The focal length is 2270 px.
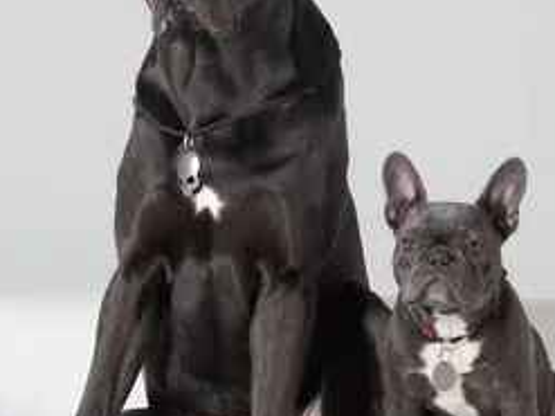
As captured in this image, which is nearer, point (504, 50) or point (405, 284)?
point (405, 284)

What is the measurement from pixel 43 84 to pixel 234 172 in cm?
253

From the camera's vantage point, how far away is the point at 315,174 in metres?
3.96

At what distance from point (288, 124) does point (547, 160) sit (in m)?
2.47

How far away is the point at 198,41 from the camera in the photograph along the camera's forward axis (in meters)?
3.99

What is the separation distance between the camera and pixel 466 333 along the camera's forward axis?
3.86 meters

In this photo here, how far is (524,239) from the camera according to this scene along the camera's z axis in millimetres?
6391

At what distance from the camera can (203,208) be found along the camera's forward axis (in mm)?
3950

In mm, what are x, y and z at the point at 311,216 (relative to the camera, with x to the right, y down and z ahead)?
(59, 16, 3952)

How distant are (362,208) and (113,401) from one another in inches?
95.3

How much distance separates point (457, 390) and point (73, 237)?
262cm

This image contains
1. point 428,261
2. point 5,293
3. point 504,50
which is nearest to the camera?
point 428,261

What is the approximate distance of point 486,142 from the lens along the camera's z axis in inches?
248

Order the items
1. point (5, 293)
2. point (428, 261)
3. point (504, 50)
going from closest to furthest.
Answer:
point (428, 261) < point (5, 293) < point (504, 50)

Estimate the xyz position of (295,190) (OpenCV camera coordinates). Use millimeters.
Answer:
(31, -31, 3929)

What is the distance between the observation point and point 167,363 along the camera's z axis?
425 centimetres

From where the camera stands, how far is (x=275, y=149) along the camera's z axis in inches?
155

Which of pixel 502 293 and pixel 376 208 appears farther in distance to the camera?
pixel 376 208

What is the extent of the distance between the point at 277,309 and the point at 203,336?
231 millimetres

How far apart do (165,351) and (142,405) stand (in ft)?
1.20

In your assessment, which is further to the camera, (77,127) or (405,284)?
(77,127)

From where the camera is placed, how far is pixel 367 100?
6302 millimetres

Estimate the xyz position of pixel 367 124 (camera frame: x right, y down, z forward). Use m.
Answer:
(0.25, -0.23, 6.29)
